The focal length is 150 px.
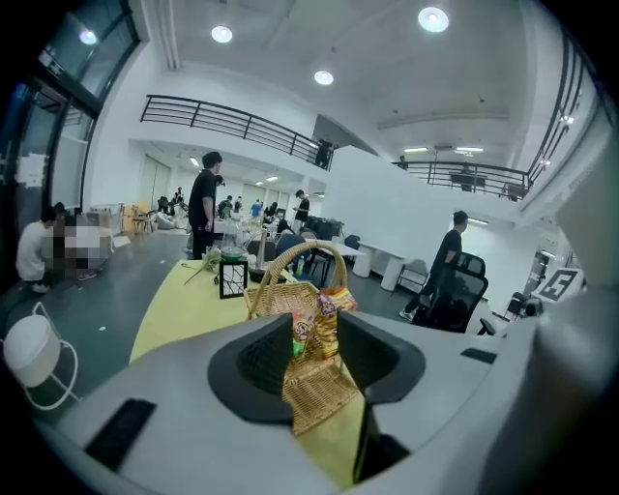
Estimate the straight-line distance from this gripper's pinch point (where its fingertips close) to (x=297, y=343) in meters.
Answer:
0.098

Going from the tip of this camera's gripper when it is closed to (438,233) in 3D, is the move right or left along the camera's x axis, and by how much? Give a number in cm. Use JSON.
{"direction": "right", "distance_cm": 248.4}

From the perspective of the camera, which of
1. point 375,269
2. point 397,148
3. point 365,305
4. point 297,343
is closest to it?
point 297,343

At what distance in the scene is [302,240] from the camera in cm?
179.2

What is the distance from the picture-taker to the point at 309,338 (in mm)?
178

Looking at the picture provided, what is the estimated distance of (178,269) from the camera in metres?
0.588

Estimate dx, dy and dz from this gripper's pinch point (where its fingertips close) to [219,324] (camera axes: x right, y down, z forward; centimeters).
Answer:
(-30.2, 20.2, 28.1)

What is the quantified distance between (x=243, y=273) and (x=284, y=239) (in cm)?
117.1

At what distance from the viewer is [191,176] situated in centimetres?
432.6

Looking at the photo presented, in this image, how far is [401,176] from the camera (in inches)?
114.08

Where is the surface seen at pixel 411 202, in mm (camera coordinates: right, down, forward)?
(2180, -922, 2747)

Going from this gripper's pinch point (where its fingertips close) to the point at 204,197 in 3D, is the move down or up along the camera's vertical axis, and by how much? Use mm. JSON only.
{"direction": "up", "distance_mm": 582}

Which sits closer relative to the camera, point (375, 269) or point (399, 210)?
point (399, 210)

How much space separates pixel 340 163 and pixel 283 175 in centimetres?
195.2

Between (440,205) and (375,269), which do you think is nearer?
(440,205)

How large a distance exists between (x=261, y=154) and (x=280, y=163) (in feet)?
2.051

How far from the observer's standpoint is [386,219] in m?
3.174

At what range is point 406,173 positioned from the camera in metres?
2.805

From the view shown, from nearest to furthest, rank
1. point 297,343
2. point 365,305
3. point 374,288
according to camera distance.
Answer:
point 297,343 → point 365,305 → point 374,288

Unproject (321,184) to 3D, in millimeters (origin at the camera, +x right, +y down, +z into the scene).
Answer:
(383, -2182, 5007)

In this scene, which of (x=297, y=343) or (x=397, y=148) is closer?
(x=297, y=343)

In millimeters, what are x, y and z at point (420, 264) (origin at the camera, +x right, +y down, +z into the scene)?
(2103, 376, 2426)

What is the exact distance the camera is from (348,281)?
282.7cm

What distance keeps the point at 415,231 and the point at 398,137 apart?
529.4 centimetres

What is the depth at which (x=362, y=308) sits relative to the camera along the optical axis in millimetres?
1976

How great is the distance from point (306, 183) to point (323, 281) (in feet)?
11.427

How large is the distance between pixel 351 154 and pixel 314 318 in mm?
4983
